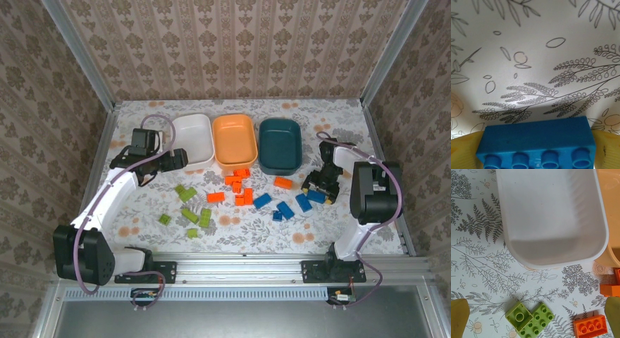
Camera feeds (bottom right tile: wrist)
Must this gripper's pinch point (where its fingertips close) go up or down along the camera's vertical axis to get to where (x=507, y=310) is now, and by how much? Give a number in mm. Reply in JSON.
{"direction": "down", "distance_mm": 60}

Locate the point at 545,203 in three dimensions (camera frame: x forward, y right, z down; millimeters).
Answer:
(270, 20, -98)

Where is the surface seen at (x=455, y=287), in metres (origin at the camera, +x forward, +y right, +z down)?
(0.210, -0.125, 0.052)

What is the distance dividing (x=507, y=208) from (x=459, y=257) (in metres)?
0.117

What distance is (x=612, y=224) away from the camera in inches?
12.23

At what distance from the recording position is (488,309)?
219 mm

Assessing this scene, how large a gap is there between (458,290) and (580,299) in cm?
21.7

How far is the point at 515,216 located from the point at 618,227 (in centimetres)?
23.5

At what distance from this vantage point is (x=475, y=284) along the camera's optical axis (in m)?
0.219

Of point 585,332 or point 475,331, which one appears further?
point 585,332

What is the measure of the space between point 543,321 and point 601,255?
154 mm

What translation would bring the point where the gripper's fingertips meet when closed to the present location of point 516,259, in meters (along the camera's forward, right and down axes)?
(0.087, -0.026, -0.027)

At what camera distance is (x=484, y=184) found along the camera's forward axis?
24.6 cm

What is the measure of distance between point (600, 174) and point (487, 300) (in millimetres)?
361

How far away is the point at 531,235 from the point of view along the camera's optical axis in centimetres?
25.3

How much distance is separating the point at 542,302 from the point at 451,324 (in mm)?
181

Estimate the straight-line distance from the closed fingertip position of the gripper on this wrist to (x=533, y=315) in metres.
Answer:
0.150

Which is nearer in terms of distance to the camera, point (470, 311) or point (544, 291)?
point (470, 311)

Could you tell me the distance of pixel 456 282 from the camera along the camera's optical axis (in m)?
0.211

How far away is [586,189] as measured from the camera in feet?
0.849

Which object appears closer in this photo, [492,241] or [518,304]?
[518,304]

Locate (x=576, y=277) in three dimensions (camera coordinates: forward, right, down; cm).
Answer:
(26.9, 8.0, 4.7)

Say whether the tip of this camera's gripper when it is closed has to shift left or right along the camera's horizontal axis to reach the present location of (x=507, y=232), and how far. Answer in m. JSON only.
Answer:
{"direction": "left", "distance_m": 0.037}

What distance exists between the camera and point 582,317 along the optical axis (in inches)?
10.27

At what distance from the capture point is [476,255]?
0.225 meters
